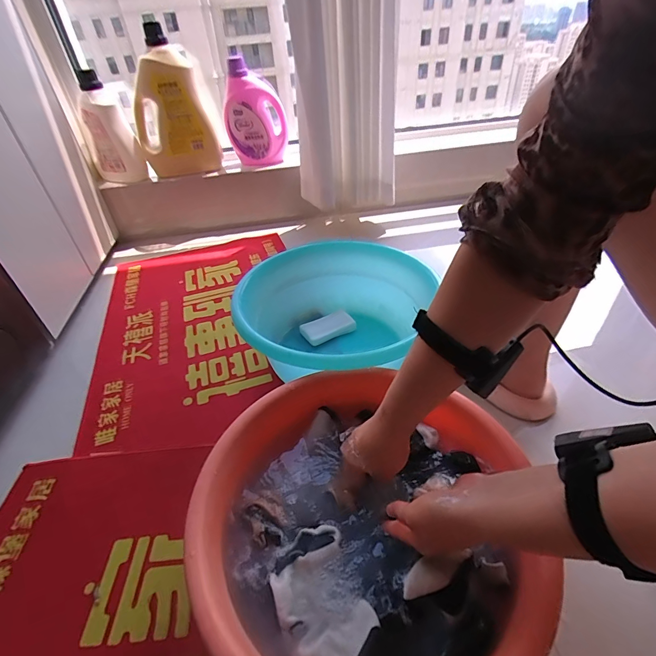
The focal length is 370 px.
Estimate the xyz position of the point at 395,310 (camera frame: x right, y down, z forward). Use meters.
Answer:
(0.152, -0.040, 0.836)

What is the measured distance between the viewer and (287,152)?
1252mm

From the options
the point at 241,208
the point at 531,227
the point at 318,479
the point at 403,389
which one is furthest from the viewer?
the point at 241,208

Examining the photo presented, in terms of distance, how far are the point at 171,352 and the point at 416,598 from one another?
65.9cm

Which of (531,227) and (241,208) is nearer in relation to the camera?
(531,227)

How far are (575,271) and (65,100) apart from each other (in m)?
1.41

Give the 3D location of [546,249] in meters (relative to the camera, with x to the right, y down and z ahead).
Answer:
(0.163, -0.059, 0.278)

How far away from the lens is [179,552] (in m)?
0.49

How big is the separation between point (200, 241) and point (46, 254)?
698 mm

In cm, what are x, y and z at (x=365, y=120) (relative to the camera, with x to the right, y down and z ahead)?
(10.3, -57.7, 103.1)

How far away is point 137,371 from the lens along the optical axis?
2.553 feet

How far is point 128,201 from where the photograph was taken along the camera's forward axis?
1284 millimetres

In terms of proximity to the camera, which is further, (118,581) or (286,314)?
(286,314)

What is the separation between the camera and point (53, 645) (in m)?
0.42

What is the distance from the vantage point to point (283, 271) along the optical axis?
31.47 inches

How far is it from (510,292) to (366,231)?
0.99m

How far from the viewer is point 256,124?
1.17 meters

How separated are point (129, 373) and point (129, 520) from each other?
0.34m

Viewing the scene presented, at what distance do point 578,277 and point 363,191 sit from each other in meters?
0.92

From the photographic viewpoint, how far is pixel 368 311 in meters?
0.85

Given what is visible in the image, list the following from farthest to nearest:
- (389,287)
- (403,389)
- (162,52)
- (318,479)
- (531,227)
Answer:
(162,52)
(389,287)
(318,479)
(403,389)
(531,227)

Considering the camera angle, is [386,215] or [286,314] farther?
[386,215]

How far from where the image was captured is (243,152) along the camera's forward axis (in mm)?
1242
